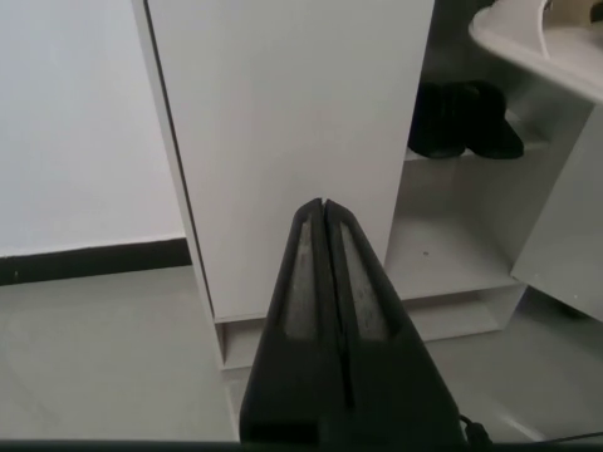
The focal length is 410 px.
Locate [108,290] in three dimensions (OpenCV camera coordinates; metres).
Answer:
(-0.434, 0.146, 0.904)

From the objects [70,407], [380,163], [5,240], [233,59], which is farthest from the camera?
[5,240]

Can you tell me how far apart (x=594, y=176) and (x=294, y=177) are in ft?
1.476

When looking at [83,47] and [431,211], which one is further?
[431,211]

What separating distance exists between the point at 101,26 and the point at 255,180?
1.192 ft

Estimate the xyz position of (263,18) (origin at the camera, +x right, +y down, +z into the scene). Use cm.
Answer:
(-3.8, -20.6, 40.5)

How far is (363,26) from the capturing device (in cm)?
42.9

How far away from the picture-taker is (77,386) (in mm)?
746

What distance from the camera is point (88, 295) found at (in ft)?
2.919

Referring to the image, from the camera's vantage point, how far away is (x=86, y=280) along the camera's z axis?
2.994ft

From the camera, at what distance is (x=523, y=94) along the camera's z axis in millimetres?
725

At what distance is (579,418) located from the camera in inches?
29.86

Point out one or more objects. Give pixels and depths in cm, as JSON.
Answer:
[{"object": "black slippers", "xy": [466, 119], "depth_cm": 69.1}]

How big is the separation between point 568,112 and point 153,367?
0.841 metres

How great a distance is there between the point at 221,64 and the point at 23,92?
0.447m

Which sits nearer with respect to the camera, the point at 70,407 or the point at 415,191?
the point at 70,407

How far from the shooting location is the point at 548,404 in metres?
0.771

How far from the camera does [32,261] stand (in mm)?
876
